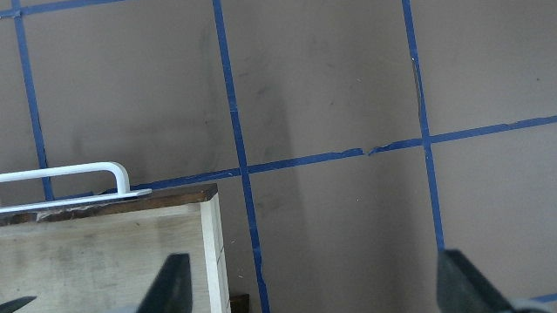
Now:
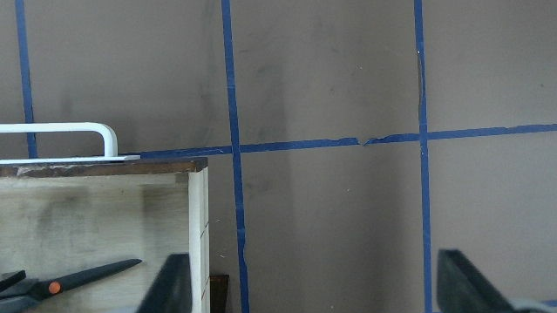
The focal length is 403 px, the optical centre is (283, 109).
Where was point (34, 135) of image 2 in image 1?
[49, 179]
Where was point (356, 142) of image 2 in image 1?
[361, 152]
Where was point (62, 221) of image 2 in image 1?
[82, 258]
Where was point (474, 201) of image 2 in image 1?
[483, 200]
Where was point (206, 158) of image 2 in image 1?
[215, 184]
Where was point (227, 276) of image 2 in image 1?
[247, 296]
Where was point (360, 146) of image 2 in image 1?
[365, 155]
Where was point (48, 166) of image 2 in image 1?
[65, 208]
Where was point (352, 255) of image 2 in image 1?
[368, 264]
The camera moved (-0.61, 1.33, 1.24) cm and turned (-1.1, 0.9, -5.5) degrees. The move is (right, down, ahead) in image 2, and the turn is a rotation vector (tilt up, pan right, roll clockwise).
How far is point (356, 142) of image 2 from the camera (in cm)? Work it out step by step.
In image 1: (361, 152)
Lens distortion: small
With the camera's turn undone = (361, 152) rotated by (1.1, -0.9, 5.5) degrees = (350, 151)
Shift in y = 151 - 142 = 9 px, too small to triangulate
Depth ≈ 51.4 cm
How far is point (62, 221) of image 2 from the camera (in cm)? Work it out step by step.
In image 1: (82, 258)
Lens distortion: small
With the camera's turn undone = (82, 258) rotated by (1.1, -0.9, 5.5) degrees = (62, 230)
Shift in y = 230 - 221 = 9 px, too small to triangulate
Depth ≈ 37.9 cm
